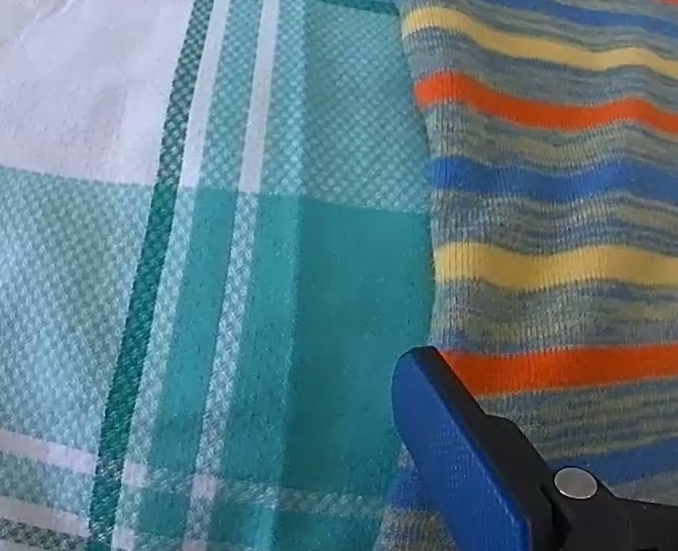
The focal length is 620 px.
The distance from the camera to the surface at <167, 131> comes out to 16.4 cm.
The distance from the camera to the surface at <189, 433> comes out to 13.6 cm.
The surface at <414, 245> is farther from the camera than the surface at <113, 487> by 3.0 cm.
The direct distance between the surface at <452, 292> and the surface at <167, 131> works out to 8.8 cm.
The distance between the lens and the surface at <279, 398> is 14.1 cm.
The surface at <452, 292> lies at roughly 15.0 cm from the camera.
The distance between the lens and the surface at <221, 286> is 14.9 cm.
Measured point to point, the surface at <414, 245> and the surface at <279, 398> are 5.2 cm apart.
